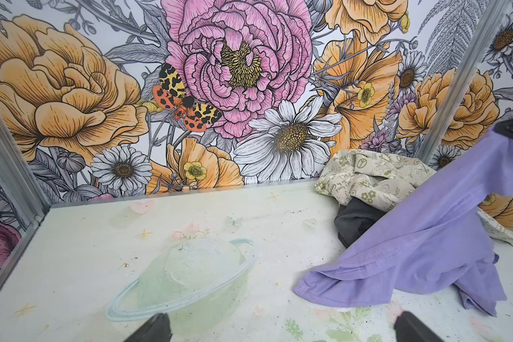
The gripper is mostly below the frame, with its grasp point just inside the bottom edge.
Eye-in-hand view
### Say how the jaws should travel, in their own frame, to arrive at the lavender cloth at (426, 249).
10.9 in right / 7.8 in down / 11.4 in forward.

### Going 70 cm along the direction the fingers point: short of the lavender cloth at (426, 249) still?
No.

